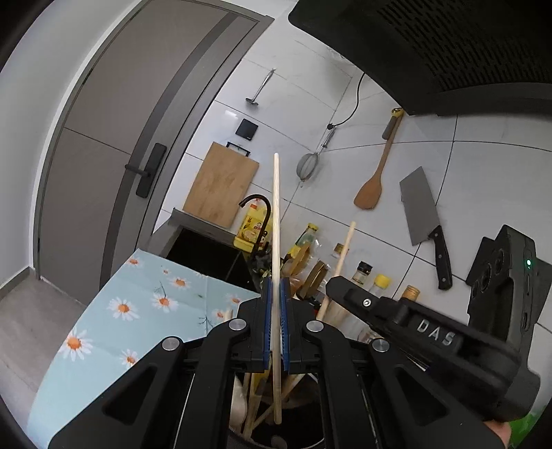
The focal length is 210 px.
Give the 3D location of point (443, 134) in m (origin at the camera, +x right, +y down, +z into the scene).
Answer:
(0.422, -0.244, 0.376)

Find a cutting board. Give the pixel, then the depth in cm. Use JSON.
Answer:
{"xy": [221, 183], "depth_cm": 98.4}

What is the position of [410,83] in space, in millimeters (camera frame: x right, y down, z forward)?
(337, -375, 364)

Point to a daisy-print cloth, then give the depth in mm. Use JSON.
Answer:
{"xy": [138, 311], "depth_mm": 309}

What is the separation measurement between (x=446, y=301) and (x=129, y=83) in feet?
4.886

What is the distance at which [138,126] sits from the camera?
0.819 meters

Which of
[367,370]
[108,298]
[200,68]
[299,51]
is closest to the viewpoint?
[367,370]

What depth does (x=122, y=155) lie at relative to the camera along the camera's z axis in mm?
832

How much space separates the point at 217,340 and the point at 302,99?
1197 mm

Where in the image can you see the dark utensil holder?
[297,428]

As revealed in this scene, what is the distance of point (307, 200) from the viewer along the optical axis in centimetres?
94.8

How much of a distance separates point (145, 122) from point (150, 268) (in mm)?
818

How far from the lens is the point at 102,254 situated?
0.916 meters

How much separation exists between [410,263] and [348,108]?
887 millimetres

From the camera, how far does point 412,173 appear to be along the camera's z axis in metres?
0.435

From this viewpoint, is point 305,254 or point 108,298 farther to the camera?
point 305,254

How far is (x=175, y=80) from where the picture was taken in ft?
2.637

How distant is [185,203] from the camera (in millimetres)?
960

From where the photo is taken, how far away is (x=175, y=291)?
439mm

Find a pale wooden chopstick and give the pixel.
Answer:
(276,214)
